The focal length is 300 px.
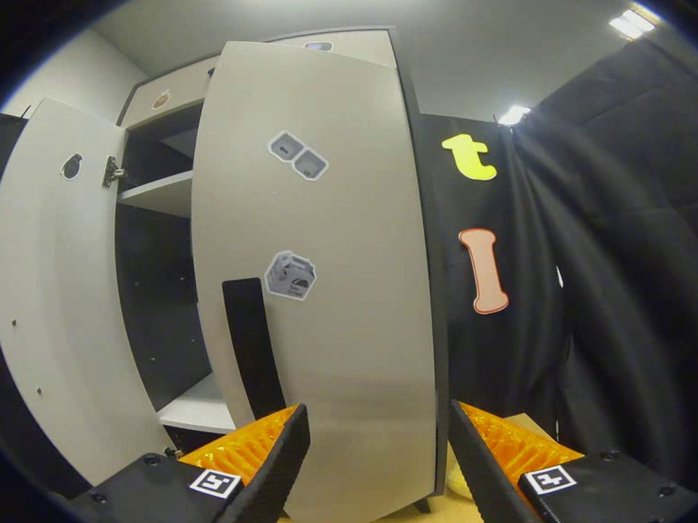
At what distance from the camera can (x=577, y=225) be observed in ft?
2.41

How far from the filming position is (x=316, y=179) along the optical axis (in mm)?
296

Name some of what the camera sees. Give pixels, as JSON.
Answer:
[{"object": "dark vertical handle", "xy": [252, 348]}]

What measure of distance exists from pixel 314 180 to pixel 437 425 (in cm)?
37.4

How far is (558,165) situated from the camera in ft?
2.52

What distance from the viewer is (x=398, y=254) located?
30.9 cm

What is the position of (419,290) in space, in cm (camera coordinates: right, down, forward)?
(7.8, 3.6, 31.1)

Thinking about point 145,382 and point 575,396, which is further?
point 575,396

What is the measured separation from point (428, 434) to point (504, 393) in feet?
2.31

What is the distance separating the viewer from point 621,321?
0.54 m

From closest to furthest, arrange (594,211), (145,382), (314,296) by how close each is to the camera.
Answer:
(314,296) < (145,382) < (594,211)

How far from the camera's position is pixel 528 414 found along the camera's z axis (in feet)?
2.56

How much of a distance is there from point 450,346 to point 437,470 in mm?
503

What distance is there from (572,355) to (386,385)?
2.955 feet

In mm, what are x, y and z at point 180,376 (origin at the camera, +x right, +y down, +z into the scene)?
(-338, 243, 455)

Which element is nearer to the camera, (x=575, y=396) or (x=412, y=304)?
(x=412, y=304)

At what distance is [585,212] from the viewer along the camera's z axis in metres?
0.68

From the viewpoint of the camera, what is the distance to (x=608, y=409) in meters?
0.53
